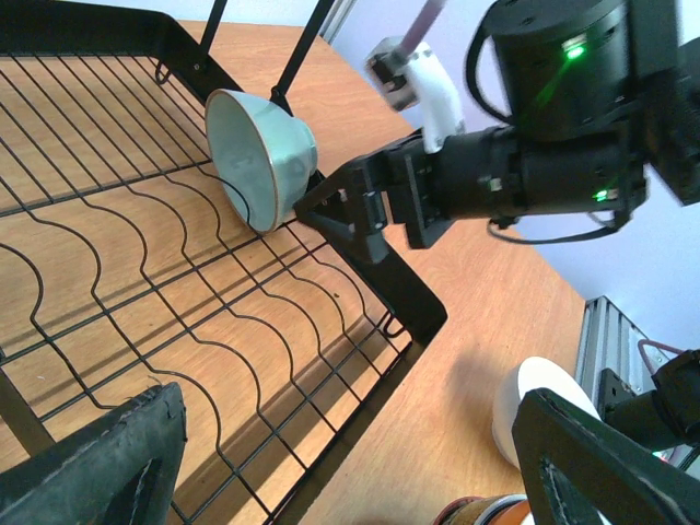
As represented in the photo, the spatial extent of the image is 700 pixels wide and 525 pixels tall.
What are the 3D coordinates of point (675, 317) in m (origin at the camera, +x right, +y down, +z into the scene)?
(0.573, 0.102, 0.739)

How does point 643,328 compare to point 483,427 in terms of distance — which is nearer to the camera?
point 483,427

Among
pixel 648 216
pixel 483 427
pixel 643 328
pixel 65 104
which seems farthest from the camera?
pixel 643 328

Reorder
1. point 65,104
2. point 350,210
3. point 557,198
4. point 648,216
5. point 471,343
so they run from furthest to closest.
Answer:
1. point 648,216
2. point 471,343
3. point 65,104
4. point 350,210
5. point 557,198

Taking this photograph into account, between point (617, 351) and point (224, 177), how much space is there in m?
0.65

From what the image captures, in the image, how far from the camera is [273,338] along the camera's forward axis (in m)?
0.35

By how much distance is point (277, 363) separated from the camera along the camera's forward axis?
33.5 centimetres

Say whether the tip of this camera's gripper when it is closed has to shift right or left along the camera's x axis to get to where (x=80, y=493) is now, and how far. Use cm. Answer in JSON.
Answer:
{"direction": "left", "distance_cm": 3.9}

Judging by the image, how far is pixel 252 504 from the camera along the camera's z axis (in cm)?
26.6

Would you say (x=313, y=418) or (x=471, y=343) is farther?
(x=471, y=343)

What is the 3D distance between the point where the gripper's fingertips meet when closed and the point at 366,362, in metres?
0.30

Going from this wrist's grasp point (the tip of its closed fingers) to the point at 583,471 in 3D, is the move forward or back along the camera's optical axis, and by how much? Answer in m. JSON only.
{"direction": "back", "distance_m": 0.027}

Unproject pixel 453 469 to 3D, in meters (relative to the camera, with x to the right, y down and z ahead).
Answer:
(0.092, 0.182, 0.368)

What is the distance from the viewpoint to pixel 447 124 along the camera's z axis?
0.866 feet

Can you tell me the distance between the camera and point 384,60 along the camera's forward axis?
0.837 feet

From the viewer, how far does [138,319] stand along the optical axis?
11.65 inches

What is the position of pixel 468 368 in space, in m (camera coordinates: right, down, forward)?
(0.131, 0.117, 0.460)

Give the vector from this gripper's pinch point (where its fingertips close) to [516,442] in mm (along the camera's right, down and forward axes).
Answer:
(37, 7, 0)

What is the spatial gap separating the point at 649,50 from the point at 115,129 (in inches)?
15.60

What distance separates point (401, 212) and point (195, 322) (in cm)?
17.4

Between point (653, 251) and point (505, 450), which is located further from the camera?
point (653, 251)

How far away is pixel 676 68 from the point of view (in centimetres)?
18.9

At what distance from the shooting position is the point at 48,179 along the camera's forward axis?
1.050 feet

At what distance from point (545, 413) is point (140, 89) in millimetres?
478

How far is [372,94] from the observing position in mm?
762

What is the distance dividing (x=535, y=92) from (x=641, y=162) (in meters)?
0.08

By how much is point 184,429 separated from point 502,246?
652 mm
